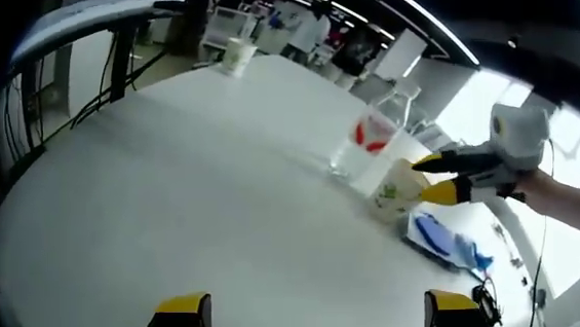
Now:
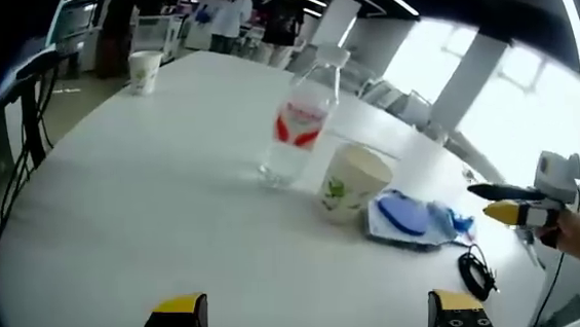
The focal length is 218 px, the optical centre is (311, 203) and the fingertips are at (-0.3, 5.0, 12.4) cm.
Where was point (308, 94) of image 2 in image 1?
[383, 114]
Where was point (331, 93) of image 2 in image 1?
[401, 116]
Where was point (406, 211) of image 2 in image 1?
[437, 232]
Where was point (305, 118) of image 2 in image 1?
[379, 130]
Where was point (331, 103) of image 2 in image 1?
[400, 124]
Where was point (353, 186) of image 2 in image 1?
[403, 191]
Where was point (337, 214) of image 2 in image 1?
[385, 213]
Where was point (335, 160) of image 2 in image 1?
[392, 169]
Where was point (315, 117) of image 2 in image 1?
[387, 132]
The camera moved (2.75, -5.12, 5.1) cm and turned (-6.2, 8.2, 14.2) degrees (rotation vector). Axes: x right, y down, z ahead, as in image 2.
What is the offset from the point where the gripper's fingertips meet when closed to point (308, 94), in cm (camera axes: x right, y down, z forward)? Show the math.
In image 1: (383, 114)
Lens distortion: too large to triangulate
Depth by eye ≈ 19.0 cm
Right of the camera ≈ -0.2 cm
Down from the camera ≈ -10.3 cm
Offset = (right, down, depth) − fingertips = (-0.2, -10.3, 19.0) − (-0.3, 5.0, 12.4) = (0.1, -15.3, 6.6) cm
Between the fingers? no
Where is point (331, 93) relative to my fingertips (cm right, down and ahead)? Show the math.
In image 1: (401, 116)
Lens distortion: too large to triangulate
Depth by eye ≈ 19.6 cm
Right of the camera ≈ 2.0 cm
Down from the camera ≈ -10.9 cm
Offset = (right, down, depth) − fingertips = (2.0, -10.9, 19.6) − (-0.3, 5.0, 12.4) = (2.3, -15.9, 7.2) cm
Between the fingers? no
